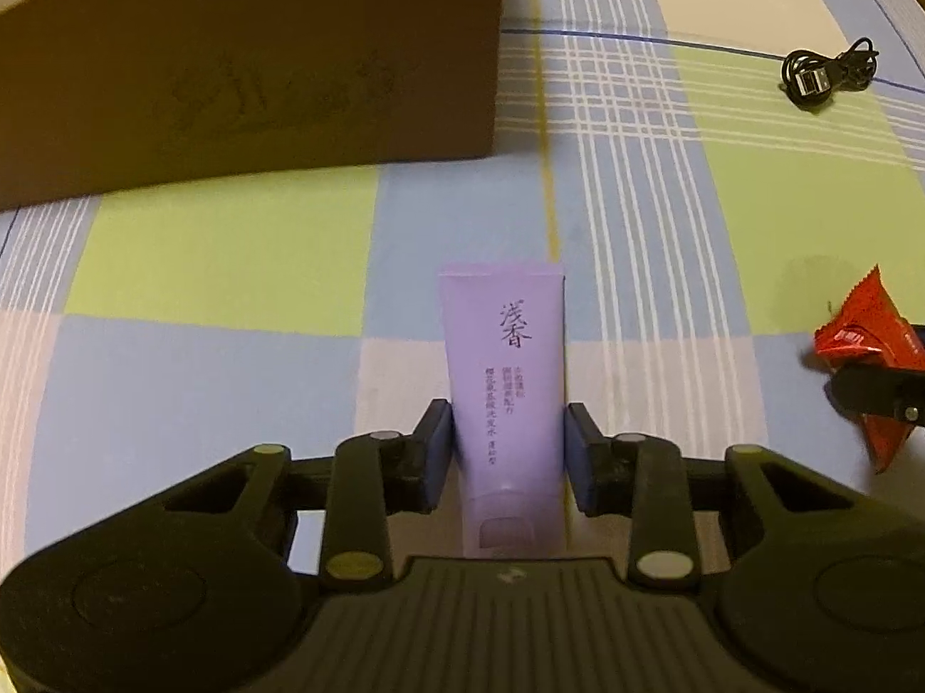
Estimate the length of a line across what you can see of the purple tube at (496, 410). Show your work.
Physical size ~ 2.9 cm
Edges: (453, 411), (563, 409)
Size in the image = sqrt((563 - 453)**2 + (411 - 409)**2) = 110 px
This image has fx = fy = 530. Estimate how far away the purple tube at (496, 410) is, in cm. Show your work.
Distance = focal length * physical size / size in the image = 530 * 2.9 / 110 = 14.0 cm
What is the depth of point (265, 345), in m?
0.180
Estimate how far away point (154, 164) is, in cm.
19.3
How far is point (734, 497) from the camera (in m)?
0.082
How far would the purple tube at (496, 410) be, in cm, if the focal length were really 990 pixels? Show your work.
Distance = focal length * physical size / size in the image = 990 * 2.9 / 110 = 26.1 cm
